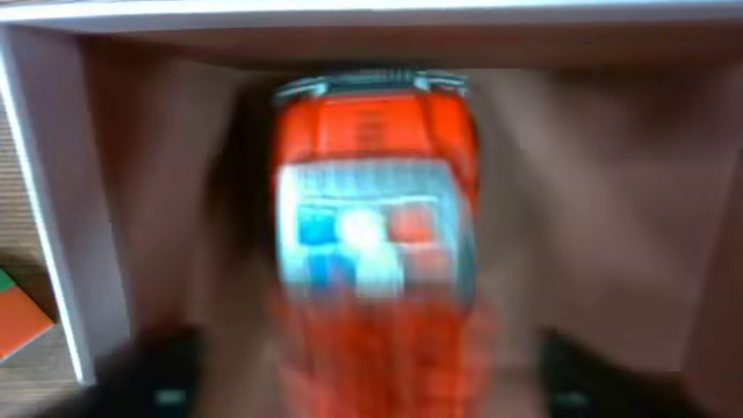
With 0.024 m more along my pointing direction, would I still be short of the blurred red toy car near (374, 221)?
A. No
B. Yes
A
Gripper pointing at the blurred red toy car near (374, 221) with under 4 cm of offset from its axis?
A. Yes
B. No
A
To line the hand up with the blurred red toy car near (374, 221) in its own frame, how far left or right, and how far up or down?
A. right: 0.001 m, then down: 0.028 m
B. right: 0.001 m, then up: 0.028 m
B
